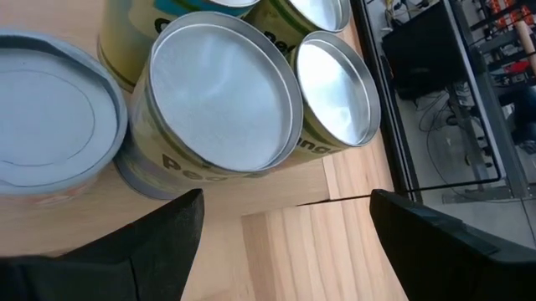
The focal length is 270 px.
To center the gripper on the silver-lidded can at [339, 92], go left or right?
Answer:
right
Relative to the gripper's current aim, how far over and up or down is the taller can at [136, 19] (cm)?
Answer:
left 7.0, then up 6.9
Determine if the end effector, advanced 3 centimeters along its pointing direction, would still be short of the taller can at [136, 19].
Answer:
yes
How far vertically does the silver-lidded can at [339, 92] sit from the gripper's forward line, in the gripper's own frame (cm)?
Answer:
up 3.3
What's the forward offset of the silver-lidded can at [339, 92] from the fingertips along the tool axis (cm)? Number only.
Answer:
6.3
